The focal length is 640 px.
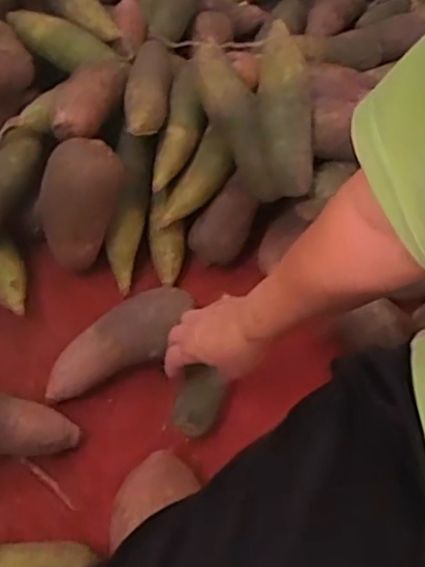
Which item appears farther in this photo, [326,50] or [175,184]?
[326,50]

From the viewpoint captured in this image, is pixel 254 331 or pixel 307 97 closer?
pixel 254 331

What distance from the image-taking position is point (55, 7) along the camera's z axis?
2.886ft

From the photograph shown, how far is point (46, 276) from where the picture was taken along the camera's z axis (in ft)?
2.508

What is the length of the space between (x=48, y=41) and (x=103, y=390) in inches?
18.80

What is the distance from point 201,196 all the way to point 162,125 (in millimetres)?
98

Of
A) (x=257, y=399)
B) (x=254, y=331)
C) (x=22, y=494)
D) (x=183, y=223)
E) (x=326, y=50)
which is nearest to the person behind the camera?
(x=254, y=331)

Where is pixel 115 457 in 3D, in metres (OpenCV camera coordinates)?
(-0.104, 0.185, 0.679)

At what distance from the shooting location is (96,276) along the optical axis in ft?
2.567

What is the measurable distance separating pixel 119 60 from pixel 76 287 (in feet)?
1.070

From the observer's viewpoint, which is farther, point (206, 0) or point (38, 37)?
point (206, 0)

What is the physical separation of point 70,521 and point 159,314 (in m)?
0.231

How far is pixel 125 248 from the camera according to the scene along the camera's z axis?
766 millimetres

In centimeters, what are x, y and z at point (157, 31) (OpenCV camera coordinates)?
(-8.2, -37.4, 93.0)

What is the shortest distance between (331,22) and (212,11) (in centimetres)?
20.4

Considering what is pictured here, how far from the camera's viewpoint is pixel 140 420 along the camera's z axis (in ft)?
2.309

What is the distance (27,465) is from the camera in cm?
65.3

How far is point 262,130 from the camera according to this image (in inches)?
29.71

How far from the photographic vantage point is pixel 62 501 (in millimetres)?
646

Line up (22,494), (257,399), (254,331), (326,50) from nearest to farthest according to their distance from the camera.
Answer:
1. (254,331)
2. (22,494)
3. (257,399)
4. (326,50)

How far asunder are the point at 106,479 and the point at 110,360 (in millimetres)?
124

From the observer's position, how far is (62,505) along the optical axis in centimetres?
64.3

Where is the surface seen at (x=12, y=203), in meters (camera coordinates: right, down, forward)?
(-0.232, -0.093, 0.721)
